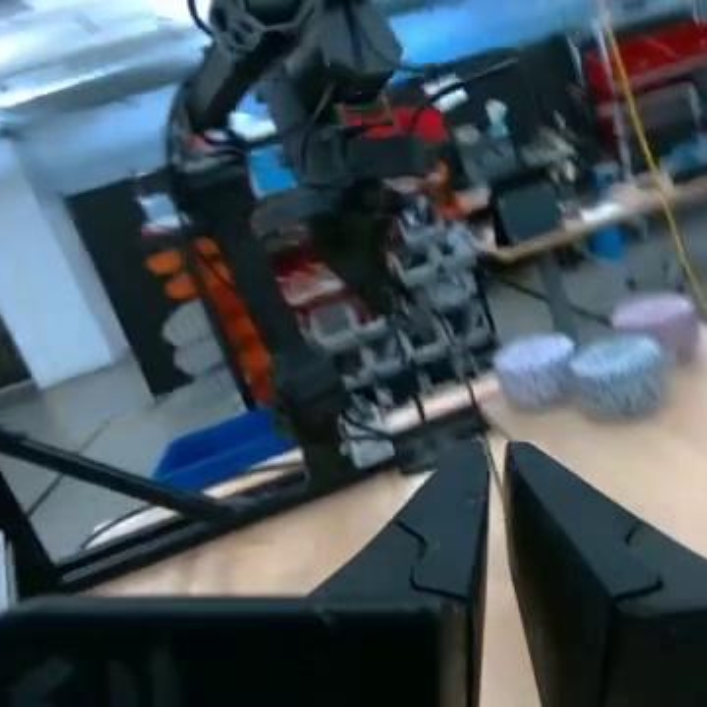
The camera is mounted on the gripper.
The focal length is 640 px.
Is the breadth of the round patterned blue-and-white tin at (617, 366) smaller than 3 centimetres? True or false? false
